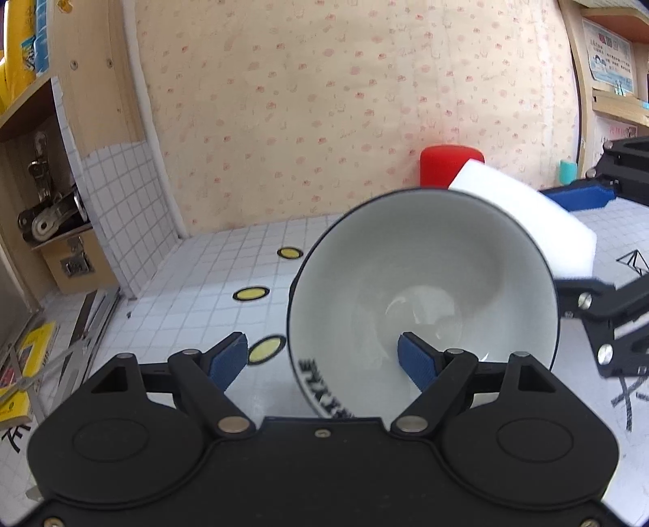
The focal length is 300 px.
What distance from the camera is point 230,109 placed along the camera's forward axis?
0.303 m

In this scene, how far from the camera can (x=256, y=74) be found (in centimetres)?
28.1

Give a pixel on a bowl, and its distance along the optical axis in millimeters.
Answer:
[426,264], 138 millimeters

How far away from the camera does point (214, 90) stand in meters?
0.288

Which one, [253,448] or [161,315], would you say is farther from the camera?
[161,315]

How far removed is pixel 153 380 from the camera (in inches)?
3.24

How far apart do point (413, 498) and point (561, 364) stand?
17.2 centimetres

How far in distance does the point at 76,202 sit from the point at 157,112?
0.158 meters

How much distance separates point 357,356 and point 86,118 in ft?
1.036

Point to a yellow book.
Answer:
(24, 365)

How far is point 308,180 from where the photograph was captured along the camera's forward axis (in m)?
0.359

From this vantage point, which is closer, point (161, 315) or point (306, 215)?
point (161, 315)

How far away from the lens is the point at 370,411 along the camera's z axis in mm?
121

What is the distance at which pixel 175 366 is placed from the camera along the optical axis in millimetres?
80

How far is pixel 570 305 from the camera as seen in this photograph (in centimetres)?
10.4

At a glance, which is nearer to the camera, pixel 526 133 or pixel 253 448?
pixel 253 448

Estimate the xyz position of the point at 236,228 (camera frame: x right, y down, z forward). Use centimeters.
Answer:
(-11.4, -4.9, 38.9)

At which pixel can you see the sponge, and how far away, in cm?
(527, 211), 13.5 cm

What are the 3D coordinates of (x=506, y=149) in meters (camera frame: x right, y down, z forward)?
(0.249, -0.156, 0.329)

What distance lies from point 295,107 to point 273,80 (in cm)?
4.2
